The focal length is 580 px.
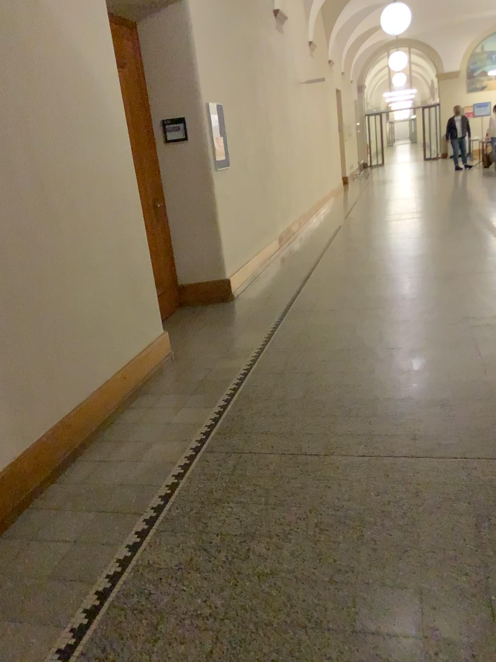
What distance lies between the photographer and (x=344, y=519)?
2.21 m

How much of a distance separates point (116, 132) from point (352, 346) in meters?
2.07

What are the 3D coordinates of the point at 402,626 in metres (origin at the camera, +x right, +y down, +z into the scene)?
(0.45, 0.86, 1.71)

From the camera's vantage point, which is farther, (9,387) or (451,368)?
(451,368)

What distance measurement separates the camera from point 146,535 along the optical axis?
2262 millimetres

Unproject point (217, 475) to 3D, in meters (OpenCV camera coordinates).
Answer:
(-0.13, 0.65, 2.63)

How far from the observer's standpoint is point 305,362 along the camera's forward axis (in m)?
3.81

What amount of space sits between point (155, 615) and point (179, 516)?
530 millimetres

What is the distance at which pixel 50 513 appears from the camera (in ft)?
8.12

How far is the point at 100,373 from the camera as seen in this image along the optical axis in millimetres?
3296

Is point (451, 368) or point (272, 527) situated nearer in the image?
point (272, 527)

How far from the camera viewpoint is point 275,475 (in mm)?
2572

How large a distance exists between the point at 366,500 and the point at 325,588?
1.67 ft

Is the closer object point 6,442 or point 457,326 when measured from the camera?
point 6,442

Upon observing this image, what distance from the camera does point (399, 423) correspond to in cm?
287

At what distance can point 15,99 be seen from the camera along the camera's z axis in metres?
2.61

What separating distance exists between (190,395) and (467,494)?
1.76 metres

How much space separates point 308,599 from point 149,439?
1.41 m

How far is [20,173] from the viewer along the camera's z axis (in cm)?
263

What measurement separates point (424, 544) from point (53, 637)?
1.25 m

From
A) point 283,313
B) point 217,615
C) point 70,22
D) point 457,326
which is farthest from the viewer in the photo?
point 283,313

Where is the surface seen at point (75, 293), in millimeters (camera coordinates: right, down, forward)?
(-914, -195, 3067)

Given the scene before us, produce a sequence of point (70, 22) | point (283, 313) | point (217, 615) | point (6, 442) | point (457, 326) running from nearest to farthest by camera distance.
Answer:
point (217, 615)
point (6, 442)
point (70, 22)
point (457, 326)
point (283, 313)
